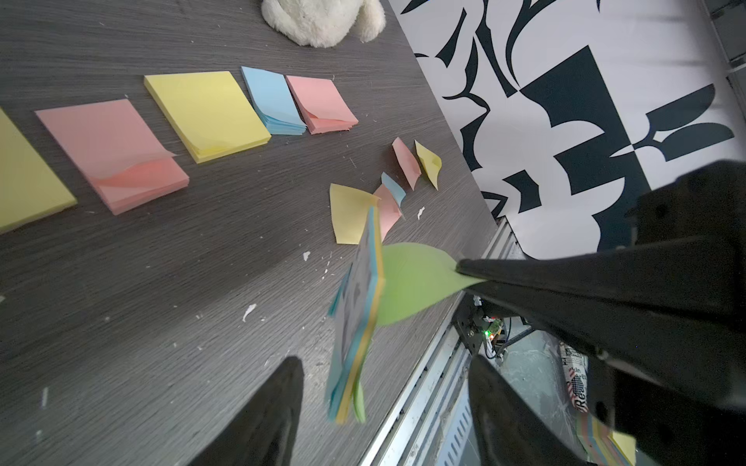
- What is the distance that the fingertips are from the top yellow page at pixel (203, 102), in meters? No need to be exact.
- The fingertips are 0.27 m from the top yellow page at pixel (203, 102).
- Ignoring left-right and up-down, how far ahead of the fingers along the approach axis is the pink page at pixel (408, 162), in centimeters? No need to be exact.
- Still 40 cm.
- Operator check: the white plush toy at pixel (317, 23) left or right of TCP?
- Easy: left.
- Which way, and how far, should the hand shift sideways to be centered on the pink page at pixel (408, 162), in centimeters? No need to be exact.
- That's 5 cm right.
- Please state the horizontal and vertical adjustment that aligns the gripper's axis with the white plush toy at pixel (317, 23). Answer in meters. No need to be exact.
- Aligning the claw with the white plush toy at pixel (317, 23) in the gripper frame takes 0.08 m left and 0.15 m up.
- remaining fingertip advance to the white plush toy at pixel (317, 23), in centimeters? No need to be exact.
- Estimated 34 cm.
